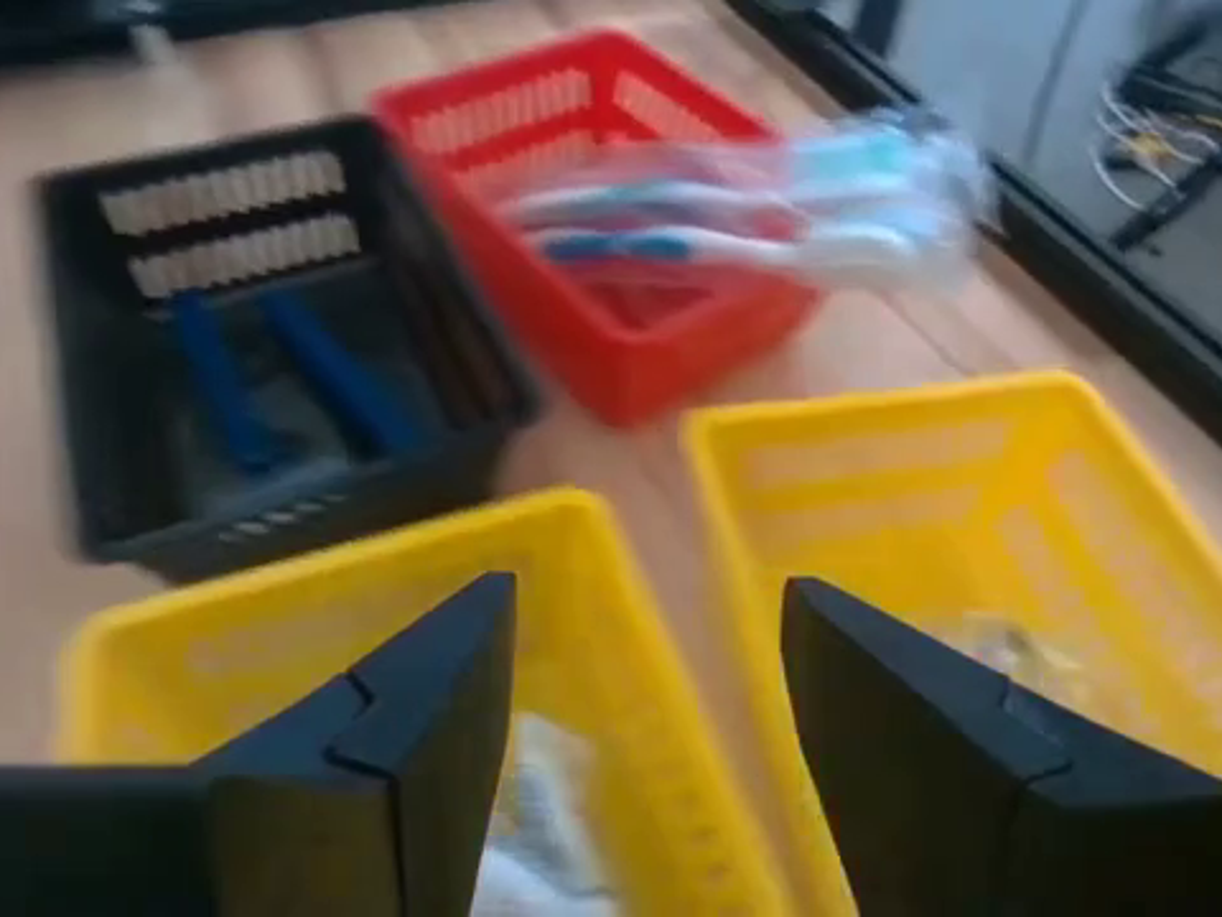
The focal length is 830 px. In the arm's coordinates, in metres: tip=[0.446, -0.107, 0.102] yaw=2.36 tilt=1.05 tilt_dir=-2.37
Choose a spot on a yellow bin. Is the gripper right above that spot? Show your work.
Yellow bin: at (197, 661)
Going straight down, the gripper lands at: (621, 827)
Error right in the image ≈ -0.093 m
Error up in the image ≈ 0.024 m
Image right, in the arm's axes = (cos(yaw), sin(yaw)) = (cos(2.36), sin(2.36)) = (-0.710, 0.704)
Image up, in the arm's axes = (-sin(yaw), cos(yaw)) = (-0.704, -0.710)
Move = error right × image right + error up × image up = -0.093 × (-0.710, 0.704) + 0.024 × (-0.704, -0.710) = (0.049, -0.083) m
Target = tip + move = (0.446, -0.107) + (0.049, -0.083) = (0.495, -0.190) m
Length of the move = √(0.049² + (-0.083)²) = 0.096 m
Lined up (within 0.02 m)? 0.096 ≥ 0.02, so no
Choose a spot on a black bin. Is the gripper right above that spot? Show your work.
Black bin: at (281, 212)
Going straight down, the gripper lands at: (621, 827)
Error right in the image ≈ -0.118 m
Error up in the image ≈ 0.198 m
Image right, in the arm's axes = (cos(yaw), sin(yaw)) = (cos(2.36), sin(2.36)) = (-0.710, 0.704)
Image up, in the arm's axes = (-sin(yaw), cos(yaw)) = (-0.704, -0.710)
Move = error right × image right + error up × image up = -0.118 × (-0.710, 0.704) + 0.198 × (-0.704, -0.710) = (-0.056, -0.224) m
Target = tip + move = (0.446, -0.107) + (-0.056, -0.224) = (0.390, -0.331) m
Length of the move = √((-0.056)² + (-0.224)²) = 0.231 m
Lined up (within 0.02 m)? 0.231 ≥ 0.02, so no
